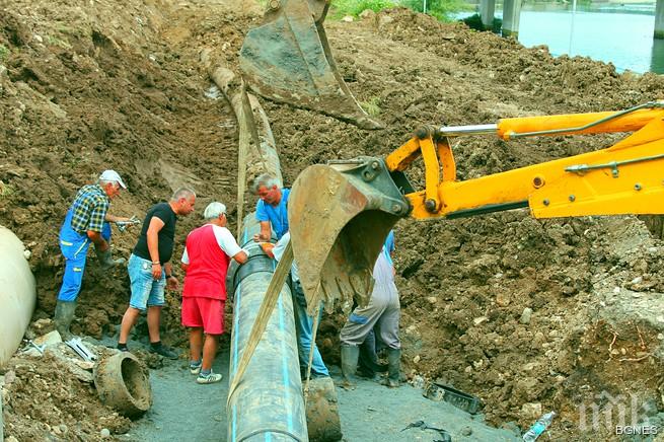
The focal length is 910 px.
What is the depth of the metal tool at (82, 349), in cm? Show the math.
Edge pixels: (69, 339), (95, 361)
Real size across the view: about 28.8 cm
Size in pixels = sqrt((95 - 69)^2 + (361 - 339)^2) = 34 px
Distance = focal length * real size / size in pixels = 910 * 28.8 / 34 = 770.8 cm
